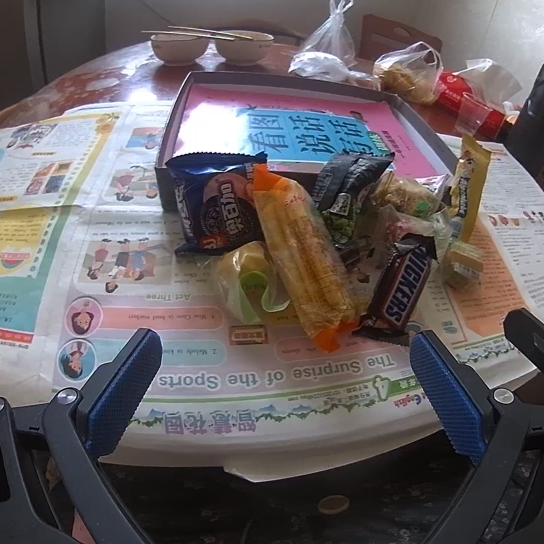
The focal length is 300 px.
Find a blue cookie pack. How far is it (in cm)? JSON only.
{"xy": [217, 210], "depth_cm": 17.7}
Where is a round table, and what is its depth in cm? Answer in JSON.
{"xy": [111, 74], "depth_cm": 41.4}
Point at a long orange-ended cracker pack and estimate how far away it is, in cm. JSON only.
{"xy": [302, 253], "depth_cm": 15.7}
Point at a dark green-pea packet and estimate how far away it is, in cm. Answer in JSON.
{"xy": [346, 195], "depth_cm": 18.5}
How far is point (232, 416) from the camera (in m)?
0.136
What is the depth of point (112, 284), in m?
0.169
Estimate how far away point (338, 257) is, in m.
0.179
